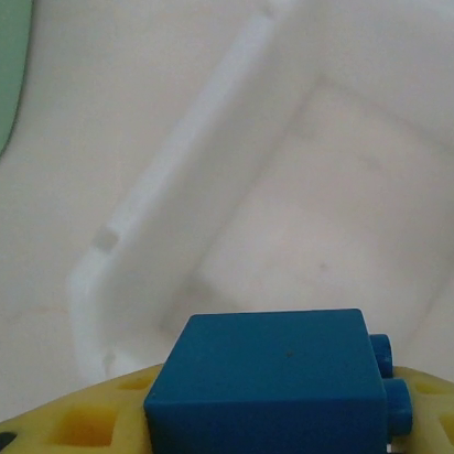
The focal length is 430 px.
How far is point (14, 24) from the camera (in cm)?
21.2
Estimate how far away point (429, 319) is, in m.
0.186
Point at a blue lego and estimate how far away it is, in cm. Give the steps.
Location: (270, 404)
Edges: (144, 403), (409, 403)
Apparent size = 409 - 144 = 265 px
Actual size ≈ 4.4 cm
Depth = focal length * actual size / apparent size = 430 * 4.4 / 265 = 7.1 cm
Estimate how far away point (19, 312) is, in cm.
20.7
